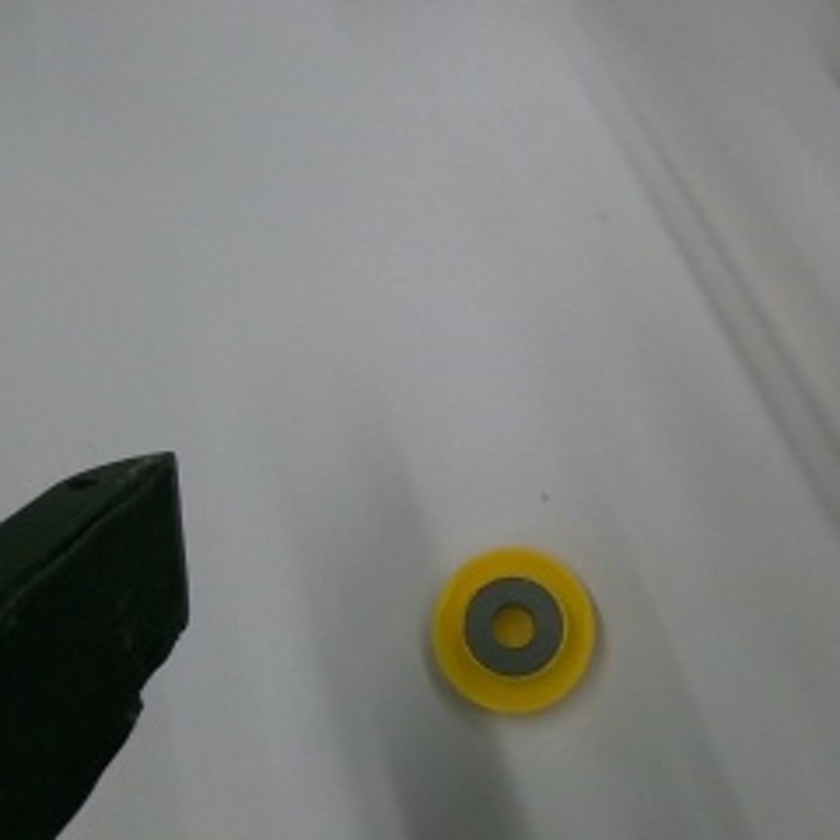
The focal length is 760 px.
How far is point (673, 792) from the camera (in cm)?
13.3
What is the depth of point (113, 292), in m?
0.179
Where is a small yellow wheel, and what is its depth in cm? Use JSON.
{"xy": [512, 614], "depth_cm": 14.4}
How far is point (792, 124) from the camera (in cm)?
19.5
